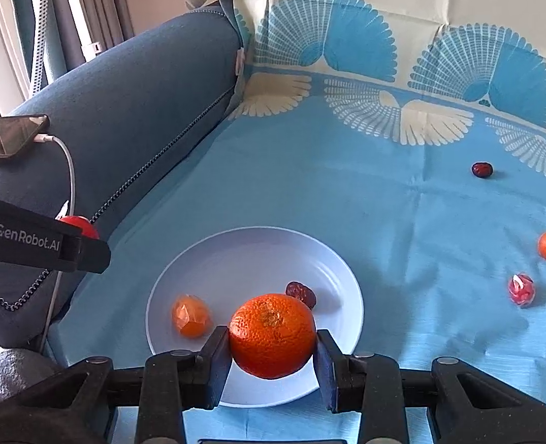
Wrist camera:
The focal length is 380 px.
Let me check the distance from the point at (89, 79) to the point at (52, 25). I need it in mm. Straight line: 467 mm.
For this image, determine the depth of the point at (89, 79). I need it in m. That's 0.438 m.
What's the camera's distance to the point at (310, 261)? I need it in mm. Maybe 383 mm.
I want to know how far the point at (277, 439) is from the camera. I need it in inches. Approximately 10.4 in.
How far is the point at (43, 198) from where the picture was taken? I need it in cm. Depth: 33.6 cm.
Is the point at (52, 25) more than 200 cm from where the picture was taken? Nope
